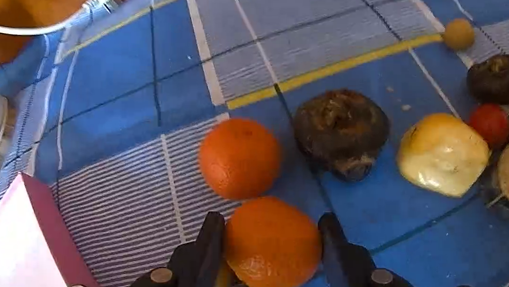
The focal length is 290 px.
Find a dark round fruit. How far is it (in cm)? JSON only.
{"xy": [341, 133], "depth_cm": 13.3}
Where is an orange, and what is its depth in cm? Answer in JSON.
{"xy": [272, 245], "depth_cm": 9.8}
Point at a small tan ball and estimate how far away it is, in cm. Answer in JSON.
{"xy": [459, 33], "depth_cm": 16.0}
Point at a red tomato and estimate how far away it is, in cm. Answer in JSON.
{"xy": [490, 124], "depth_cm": 12.2}
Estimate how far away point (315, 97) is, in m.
0.149
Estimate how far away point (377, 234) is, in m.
0.130
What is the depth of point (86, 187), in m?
0.168
